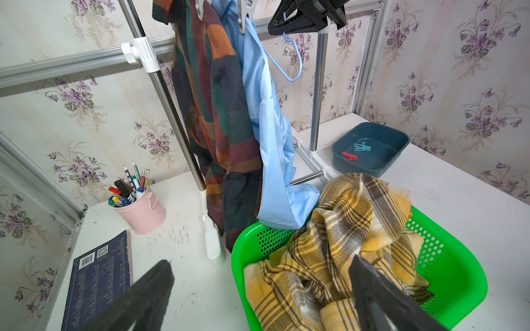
Input: Where would you grab the green basket at (459, 287), its right or left side, to pull it out toward the nearest side edge of the image?
Output: right
Input: Which border of the image, right or left, is farther from the green basket at (459, 287)?
Output: left
